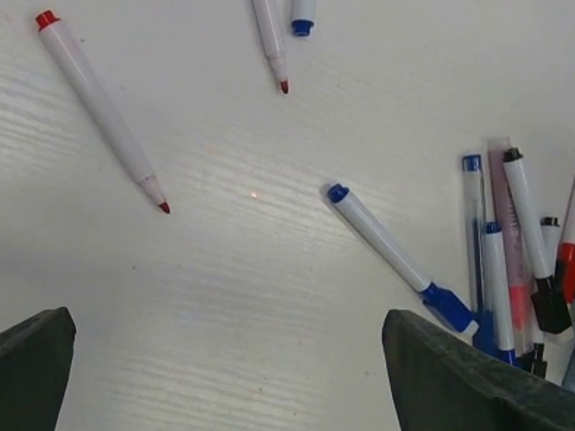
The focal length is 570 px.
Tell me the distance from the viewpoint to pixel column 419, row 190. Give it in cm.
I'd estimate 29.4 cm.
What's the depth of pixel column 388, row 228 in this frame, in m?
Close to 0.288 m.
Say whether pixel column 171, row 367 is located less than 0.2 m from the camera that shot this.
No
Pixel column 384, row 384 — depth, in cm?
Somewhere near 29.2 cm.
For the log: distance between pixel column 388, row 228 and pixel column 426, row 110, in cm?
Somewhere around 6.2 cm.
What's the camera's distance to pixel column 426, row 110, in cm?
It's roughly 29.2 cm from the lens.
